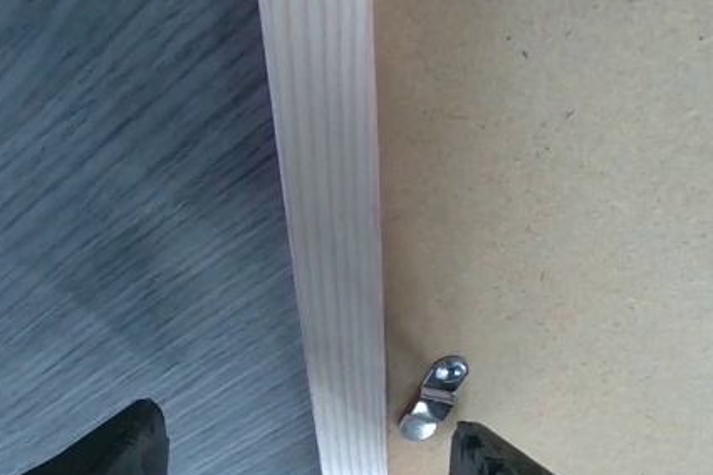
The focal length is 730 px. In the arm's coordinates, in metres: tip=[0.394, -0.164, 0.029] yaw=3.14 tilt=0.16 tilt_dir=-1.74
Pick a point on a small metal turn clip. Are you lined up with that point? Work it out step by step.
Small metal turn clip: pixel (435, 401)
Spot straight below the gripper: (308, 426)
Error right in the picture ≈ 0.028 m
Error up in the picture ≈ -0.001 m
Picture right, in the arm's axes = (cos(yaw), sin(yaw)) = (cos(3.14), sin(3.14)) = (-1.000, 0.002)
Picture up, in the arm's axes = (-sin(yaw), cos(yaw)) = (-0.002, -1.000)
Move = error right * picture right + error up * picture up = 0.028 * (-1.000, 0.002) + (-0.001) * (-0.002, -1.000) = (-0.028, 0.001) m
Target = tip + move = (0.394, -0.164) + (-0.028, 0.001) = (0.366, -0.163) m
Length of the move = sqrt((-0.028)^2 + 0.001^2) = 0.028 m
Lined up (within 0.02 m)? 0.028 >= 0.02, so no
